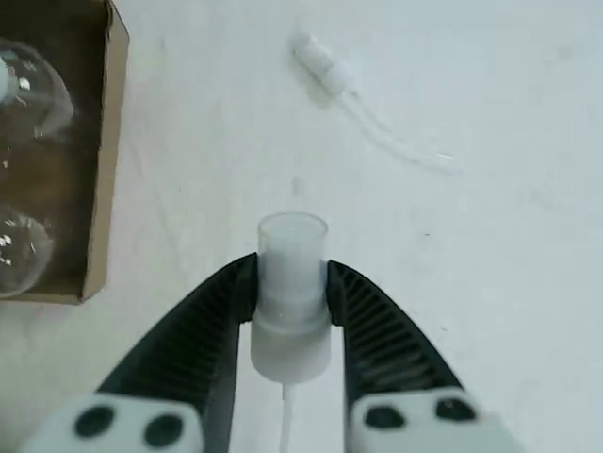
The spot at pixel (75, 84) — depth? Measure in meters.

0.270

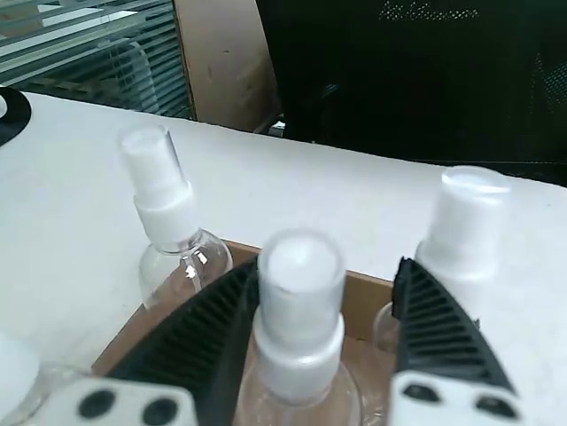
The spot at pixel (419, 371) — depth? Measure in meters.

0.082

